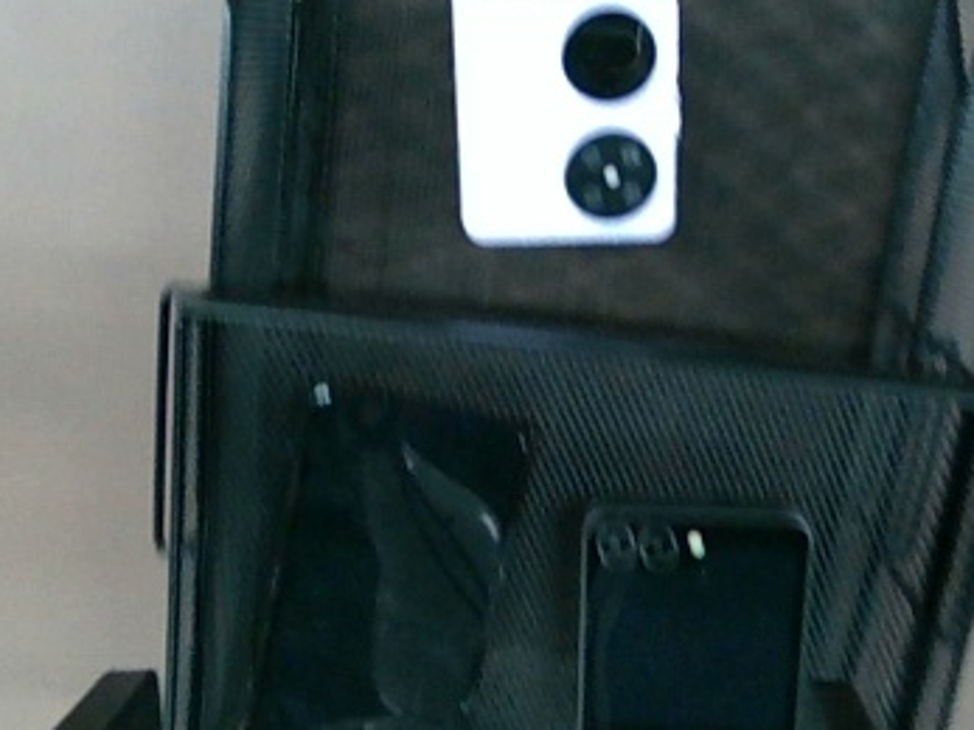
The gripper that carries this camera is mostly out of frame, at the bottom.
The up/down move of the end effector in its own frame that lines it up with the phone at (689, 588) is 47 mm down.
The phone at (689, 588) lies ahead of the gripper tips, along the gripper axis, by 171 mm.
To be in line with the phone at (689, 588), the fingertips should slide 52 mm to the right.
